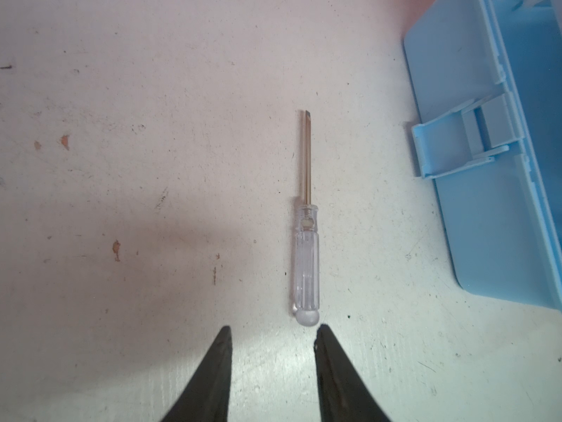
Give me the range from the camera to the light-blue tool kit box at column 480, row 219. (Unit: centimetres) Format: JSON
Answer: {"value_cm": 19.7}
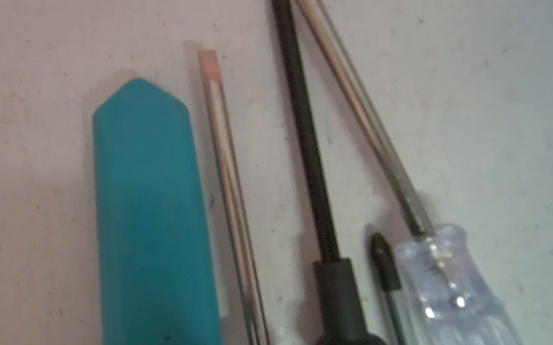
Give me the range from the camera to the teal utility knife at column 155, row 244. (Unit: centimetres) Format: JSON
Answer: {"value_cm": 9.5}
